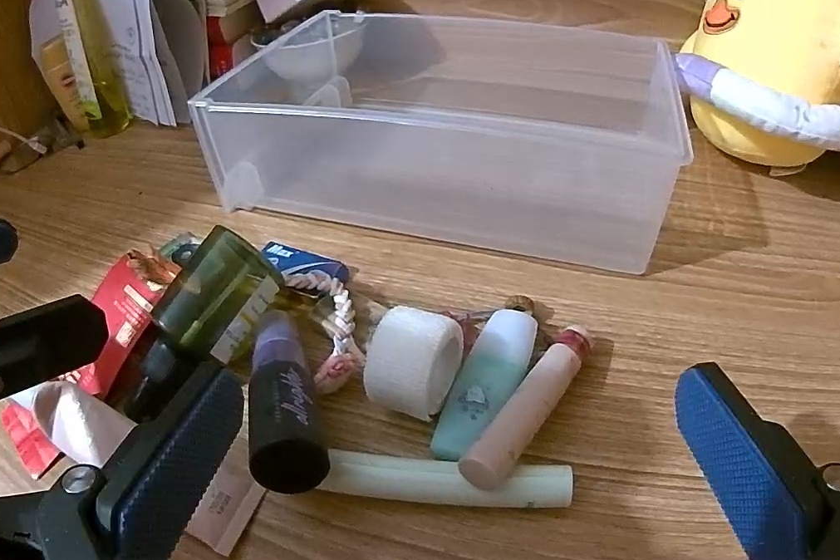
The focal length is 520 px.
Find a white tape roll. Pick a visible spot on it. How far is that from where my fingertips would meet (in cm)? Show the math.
Where the fingertips would meet: pixel (462, 367), depth ≈ 12.9 cm
White tape roll: pixel (413, 358), depth ≈ 17.5 cm
Forward = object depth - fingertip depth = 17.5 - 12.9 = 4.6 cm
Right of the fingertips ≈ -1.7 cm
Down from the fingertips ≈ 1.0 cm
Distance = √(forward² + right² + down²) = √(4.6² + (-1.7)² + 1.0²) = 5.0 cm
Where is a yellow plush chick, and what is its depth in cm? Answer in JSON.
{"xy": [783, 56], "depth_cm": 24.8}
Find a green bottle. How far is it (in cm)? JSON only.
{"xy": [210, 297], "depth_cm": 19.6}
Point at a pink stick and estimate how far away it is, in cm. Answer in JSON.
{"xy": [525, 405], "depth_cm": 17.8}
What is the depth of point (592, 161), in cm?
21.5
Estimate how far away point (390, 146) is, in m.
0.241
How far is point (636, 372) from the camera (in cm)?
20.6
